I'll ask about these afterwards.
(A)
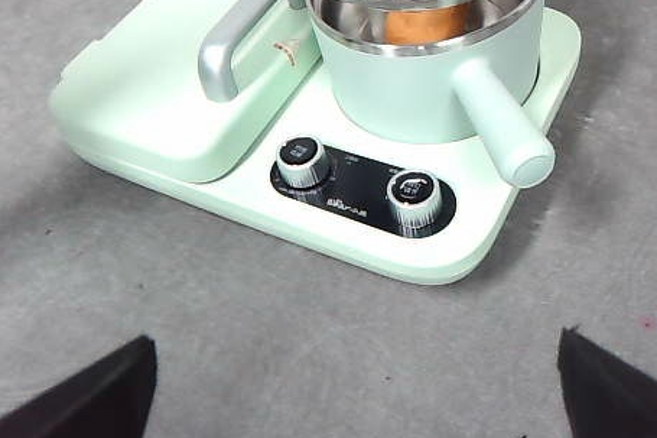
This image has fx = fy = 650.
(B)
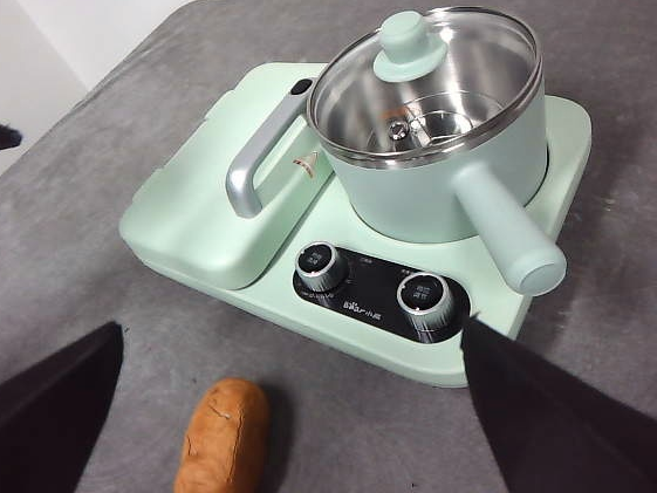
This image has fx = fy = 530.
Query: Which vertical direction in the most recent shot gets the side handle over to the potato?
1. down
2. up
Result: 1
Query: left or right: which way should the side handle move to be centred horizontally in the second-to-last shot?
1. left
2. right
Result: 1
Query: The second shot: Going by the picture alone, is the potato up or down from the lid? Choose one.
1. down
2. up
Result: 1
